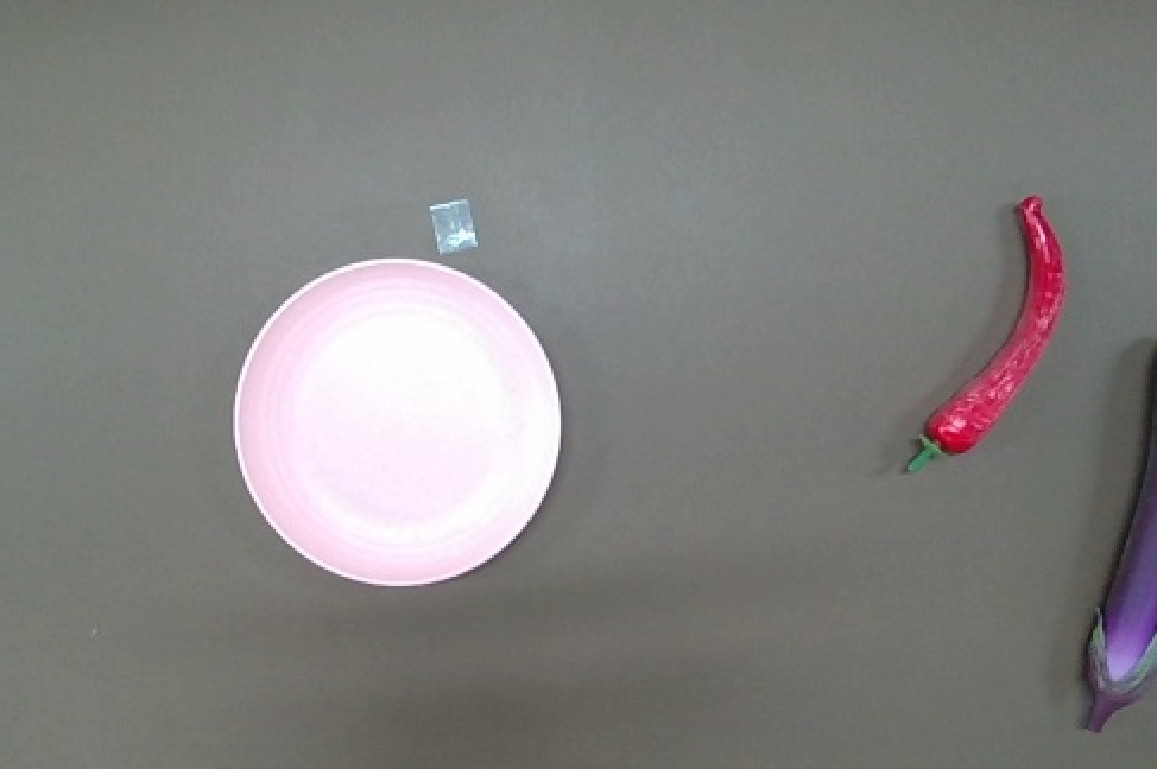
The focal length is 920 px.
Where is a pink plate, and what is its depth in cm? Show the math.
Pixel: (397, 395)
Edge pixels: (397, 259), (397, 585)
Size in the image = 585 − 259 = 326 px
Actual size ≈ 19.6 cm
Distance from the camera = focal length × actual size ÷ size in the image = 920 × 19.6 ÷ 326 = 55.3 cm
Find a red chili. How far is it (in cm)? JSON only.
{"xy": [972, 411], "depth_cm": 55.2}
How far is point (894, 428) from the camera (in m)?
0.57
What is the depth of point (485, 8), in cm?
55.5
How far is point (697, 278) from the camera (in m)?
0.57
